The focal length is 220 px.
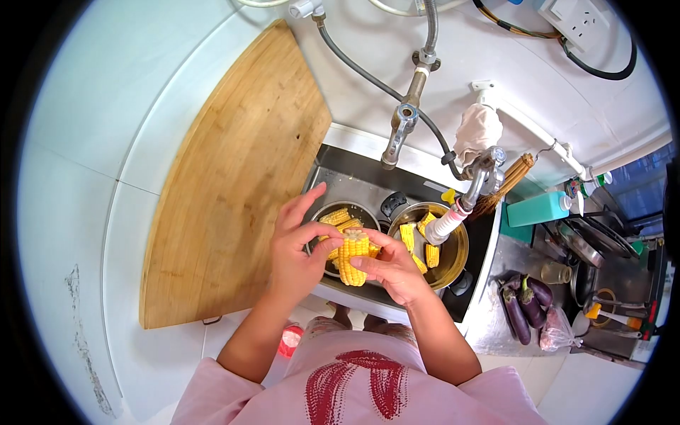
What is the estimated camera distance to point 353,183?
768 mm

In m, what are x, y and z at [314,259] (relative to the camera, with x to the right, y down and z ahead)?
(-0.042, 0.055, 0.246)

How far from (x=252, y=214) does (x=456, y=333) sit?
1.382ft

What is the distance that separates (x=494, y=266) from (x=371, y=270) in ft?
1.636

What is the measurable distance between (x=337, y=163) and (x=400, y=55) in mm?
499

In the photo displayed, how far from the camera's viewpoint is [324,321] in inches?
27.17

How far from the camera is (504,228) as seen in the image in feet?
1.787

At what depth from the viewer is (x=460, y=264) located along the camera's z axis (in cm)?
59.1

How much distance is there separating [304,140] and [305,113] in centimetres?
7.0

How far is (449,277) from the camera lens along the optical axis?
592 millimetres

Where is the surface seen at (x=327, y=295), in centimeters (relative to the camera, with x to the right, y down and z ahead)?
(-6.0, 21.3, 53.3)

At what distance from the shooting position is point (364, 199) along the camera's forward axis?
754 mm

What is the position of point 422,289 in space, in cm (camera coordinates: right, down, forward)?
(9.6, 10.3, 26.7)

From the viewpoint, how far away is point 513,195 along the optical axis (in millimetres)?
570

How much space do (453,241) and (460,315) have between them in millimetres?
254

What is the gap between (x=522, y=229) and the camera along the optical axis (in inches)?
21.35

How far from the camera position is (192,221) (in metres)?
0.263
